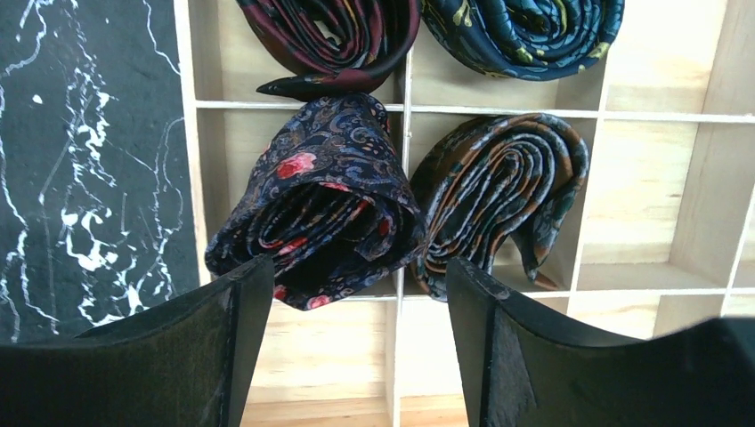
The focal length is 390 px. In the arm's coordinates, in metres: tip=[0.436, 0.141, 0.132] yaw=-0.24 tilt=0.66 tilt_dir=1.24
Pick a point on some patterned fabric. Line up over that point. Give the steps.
Patterned fabric: pixel (499, 177)
Going straight down, the gripper lands at: (354, 230)
Gap right in the picture ≈ 0.089 m
Gap up in the picture ≈ 0.023 m
Picture right, in the arm's axes = (cos(yaw), sin(yaw)) = (cos(-0.24), sin(-0.24)) = (0.971, -0.238)
Picture up, in the arm's axes = (-sin(yaw), cos(yaw)) = (0.238, 0.971)
Move = gap right × picture right + gap up × picture up = 0.089 × (0.971, -0.238) + 0.023 × (0.238, 0.971) = (0.092, 0.001) m
New position = tip + move = (0.436, 0.141) + (0.092, 0.001) = (0.528, 0.142) m
Length of the move = √(0.092² + 0.001²) = 0.092 m
Lined up before moving (within 0.02 m)? 0.092 ≥ 0.02, so no
